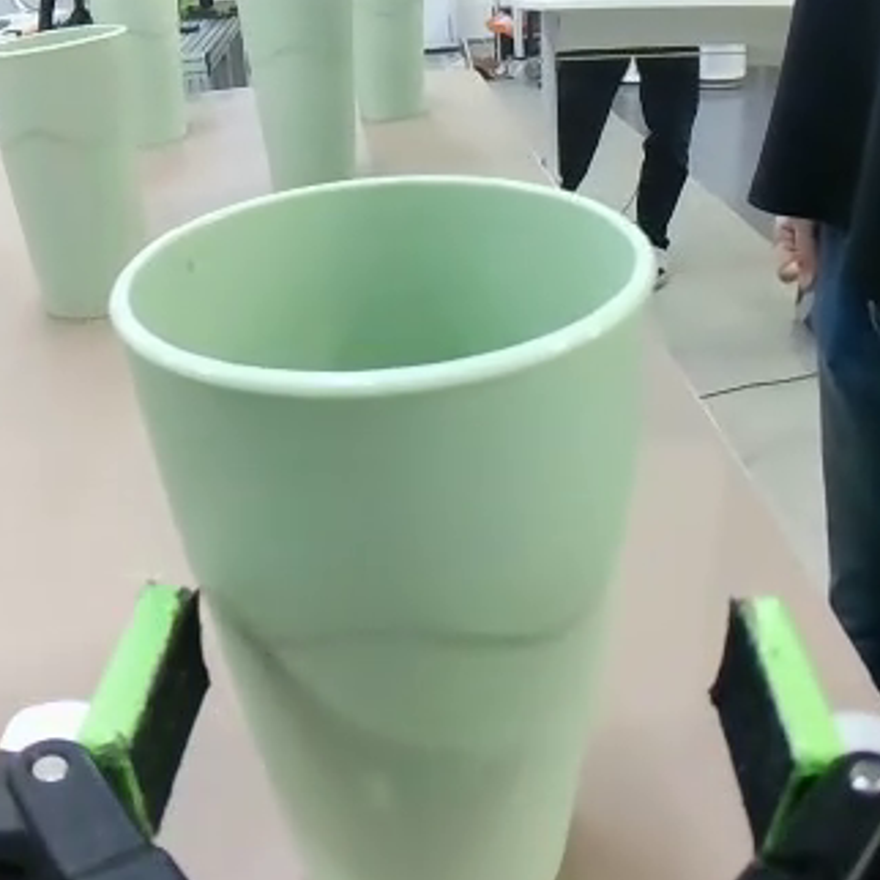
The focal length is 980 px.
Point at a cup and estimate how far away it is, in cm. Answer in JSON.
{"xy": [307, 312], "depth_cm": 20.2}
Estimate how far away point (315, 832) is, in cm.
18.1
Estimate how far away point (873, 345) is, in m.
0.657
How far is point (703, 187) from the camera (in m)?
3.689
